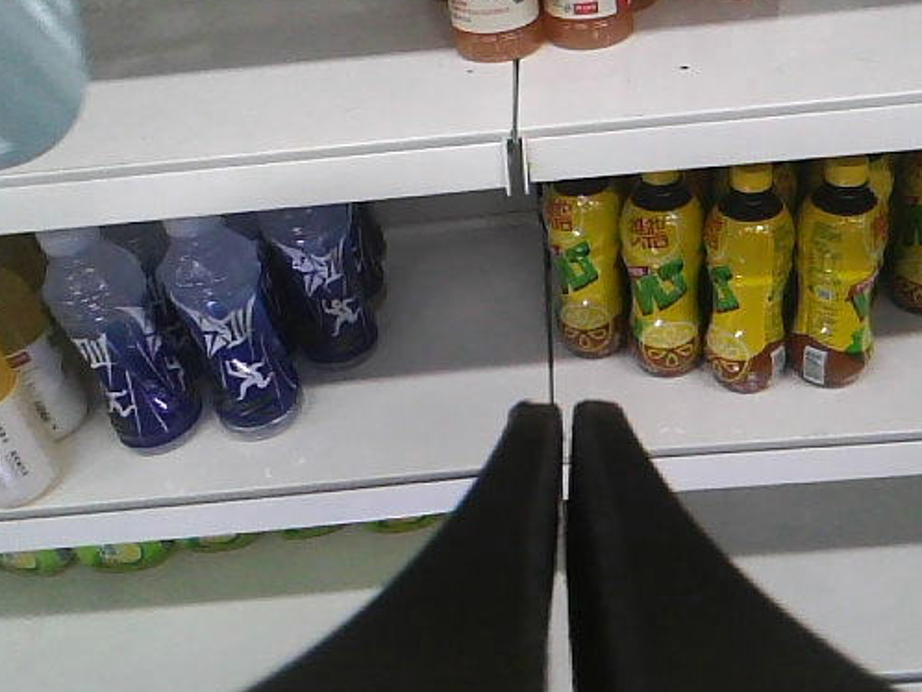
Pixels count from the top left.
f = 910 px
Seen from the gripper's frame, the fingertips reach the basket at (x=23, y=12) by moving 11.4 centimeters left, 4.6 centimeters up and 10.0 centimeters forward.
